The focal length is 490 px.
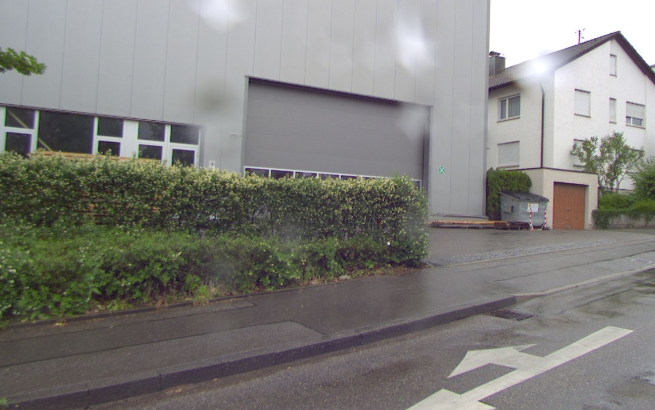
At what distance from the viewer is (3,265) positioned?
5.14 metres

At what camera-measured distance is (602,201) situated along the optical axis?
24.4 meters

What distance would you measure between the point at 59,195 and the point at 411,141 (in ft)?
52.2

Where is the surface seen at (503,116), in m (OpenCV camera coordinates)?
(10.95, -5.30, 30.08)

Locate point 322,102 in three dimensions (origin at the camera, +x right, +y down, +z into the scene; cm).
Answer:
(-20, -388, 1908)

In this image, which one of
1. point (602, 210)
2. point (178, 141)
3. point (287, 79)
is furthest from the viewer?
point (602, 210)

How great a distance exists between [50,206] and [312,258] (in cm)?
382

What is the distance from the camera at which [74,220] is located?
23.0 ft

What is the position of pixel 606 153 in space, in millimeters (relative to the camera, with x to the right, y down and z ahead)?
(14488, -2564, 25103)

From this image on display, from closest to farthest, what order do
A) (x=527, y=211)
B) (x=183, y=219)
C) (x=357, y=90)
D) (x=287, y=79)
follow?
(x=183, y=219) < (x=287, y=79) < (x=357, y=90) < (x=527, y=211)

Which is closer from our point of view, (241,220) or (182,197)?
(182,197)

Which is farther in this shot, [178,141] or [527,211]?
[527,211]

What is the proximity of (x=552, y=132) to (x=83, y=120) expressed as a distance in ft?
74.2

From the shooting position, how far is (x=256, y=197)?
7.80m

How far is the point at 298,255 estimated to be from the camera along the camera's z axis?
7.37 m

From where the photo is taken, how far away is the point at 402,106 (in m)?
20.6

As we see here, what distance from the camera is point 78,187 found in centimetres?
705

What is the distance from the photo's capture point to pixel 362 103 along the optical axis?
19833mm

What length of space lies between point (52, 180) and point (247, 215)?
112 inches

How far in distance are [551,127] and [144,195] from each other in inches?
962

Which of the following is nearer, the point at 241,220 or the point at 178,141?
the point at 241,220

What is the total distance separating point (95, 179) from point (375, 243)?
14.5ft

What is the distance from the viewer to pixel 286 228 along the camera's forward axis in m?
8.23
